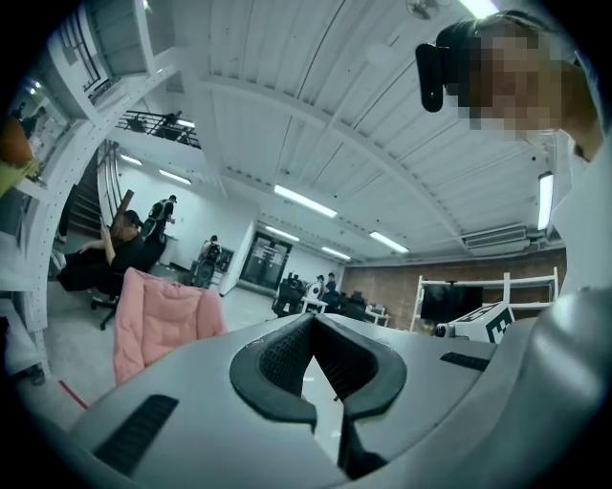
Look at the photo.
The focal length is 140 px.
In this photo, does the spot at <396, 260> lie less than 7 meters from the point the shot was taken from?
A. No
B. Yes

B

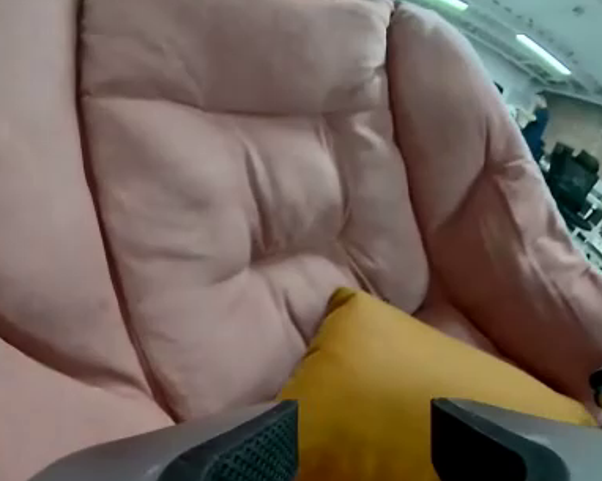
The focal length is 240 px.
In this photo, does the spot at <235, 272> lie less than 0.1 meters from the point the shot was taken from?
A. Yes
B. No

B

